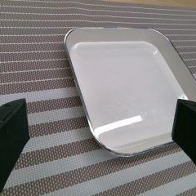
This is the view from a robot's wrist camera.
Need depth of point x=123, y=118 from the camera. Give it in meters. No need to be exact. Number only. 0.19
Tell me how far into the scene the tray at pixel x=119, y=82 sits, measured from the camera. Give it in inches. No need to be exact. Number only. 8
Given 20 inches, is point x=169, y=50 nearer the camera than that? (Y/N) Y
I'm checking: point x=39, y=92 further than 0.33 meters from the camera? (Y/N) N
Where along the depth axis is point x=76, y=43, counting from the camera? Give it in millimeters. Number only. 212
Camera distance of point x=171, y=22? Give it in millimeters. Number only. 315
